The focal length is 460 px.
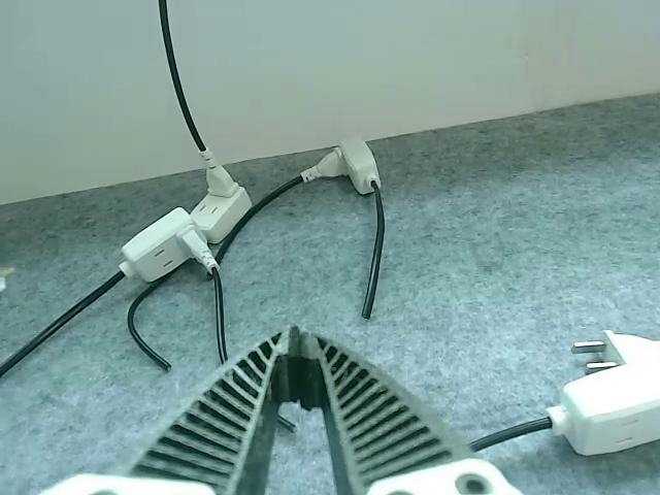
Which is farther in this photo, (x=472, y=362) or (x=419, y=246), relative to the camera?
(x=419, y=246)

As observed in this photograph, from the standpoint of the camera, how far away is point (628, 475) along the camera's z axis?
0.604 ft

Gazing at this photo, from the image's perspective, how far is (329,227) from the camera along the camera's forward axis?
13.55 inches

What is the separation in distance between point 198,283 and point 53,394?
10.3 centimetres

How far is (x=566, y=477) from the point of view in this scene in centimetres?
18.7

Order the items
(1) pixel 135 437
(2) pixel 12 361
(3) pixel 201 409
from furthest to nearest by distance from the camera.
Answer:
1. (2) pixel 12 361
2. (1) pixel 135 437
3. (3) pixel 201 409

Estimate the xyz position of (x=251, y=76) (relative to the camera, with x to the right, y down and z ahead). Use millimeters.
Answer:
(-78, -147, 401)

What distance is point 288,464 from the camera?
0.681 ft

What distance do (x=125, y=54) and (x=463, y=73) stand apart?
28.7cm

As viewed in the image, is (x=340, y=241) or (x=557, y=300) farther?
(x=340, y=241)

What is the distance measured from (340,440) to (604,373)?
0.490ft

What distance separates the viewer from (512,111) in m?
0.44

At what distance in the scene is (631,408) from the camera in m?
0.18

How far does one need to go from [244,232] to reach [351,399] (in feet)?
0.89

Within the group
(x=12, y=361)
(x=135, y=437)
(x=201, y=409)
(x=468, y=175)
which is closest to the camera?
(x=201, y=409)

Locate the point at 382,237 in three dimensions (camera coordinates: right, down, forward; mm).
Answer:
(26, -7, 301)

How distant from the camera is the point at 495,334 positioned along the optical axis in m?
0.25

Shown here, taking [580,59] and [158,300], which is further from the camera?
[580,59]

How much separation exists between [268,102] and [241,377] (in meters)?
0.35

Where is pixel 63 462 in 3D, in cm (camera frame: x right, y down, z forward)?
(-13.5, 10.4, 22.4)

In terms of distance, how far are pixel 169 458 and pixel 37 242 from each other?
0.38m

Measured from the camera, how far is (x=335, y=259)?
0.31 meters

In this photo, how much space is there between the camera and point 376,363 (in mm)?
242
